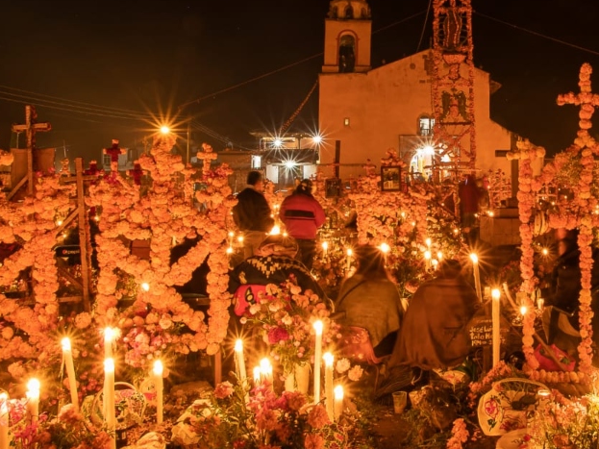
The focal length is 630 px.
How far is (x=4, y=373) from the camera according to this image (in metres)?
7.50

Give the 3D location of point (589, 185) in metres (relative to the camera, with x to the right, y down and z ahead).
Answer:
(3.14, -0.41, 6.38)

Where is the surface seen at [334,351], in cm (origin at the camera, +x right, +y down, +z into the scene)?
(39, 129, 662)

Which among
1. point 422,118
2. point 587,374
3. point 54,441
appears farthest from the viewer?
point 422,118

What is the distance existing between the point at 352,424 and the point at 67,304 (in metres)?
4.35

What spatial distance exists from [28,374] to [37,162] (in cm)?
247

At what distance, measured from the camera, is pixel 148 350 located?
6737 mm

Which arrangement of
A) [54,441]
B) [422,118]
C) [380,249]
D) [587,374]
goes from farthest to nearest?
1. [422,118]
2. [380,249]
3. [587,374]
4. [54,441]

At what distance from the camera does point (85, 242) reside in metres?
8.16

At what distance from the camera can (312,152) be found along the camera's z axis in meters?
44.4

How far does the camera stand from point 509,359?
23.0 ft

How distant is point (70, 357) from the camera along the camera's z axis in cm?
592

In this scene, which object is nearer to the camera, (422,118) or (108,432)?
(108,432)

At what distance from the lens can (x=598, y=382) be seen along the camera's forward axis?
19.7 ft

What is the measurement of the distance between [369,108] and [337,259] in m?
27.9

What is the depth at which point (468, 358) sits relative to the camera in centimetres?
706

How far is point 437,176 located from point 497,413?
17.1 metres

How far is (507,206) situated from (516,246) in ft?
13.1

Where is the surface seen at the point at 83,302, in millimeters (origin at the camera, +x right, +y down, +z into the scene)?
(-2512, 896, 8146)

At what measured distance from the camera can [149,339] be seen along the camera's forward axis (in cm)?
685

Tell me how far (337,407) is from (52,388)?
2.95 metres

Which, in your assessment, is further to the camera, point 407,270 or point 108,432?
point 407,270

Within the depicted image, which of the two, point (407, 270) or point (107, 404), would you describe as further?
point (407, 270)
